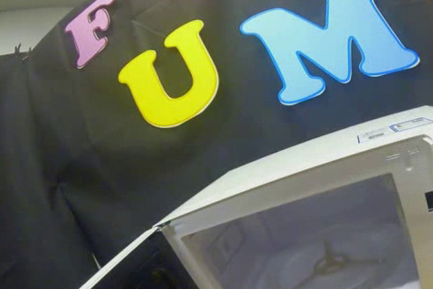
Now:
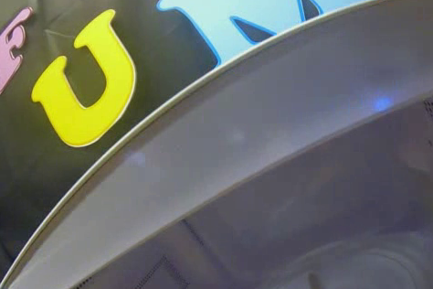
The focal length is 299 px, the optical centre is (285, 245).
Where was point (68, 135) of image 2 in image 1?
[152, 117]
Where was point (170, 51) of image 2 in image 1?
[247, 68]
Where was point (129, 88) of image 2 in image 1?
[212, 90]
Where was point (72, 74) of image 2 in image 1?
[161, 67]
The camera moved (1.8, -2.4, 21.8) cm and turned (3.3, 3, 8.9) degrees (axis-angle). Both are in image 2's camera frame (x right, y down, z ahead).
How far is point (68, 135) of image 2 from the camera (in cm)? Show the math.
Match in image 1: (152, 117)
Lens distortion: too large to triangulate
Estimated depth: about 49.1 cm
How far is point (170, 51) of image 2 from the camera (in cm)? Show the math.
Match in image 1: (247, 68)
Lens distortion: too large to triangulate
Estimated depth: about 40.6 cm
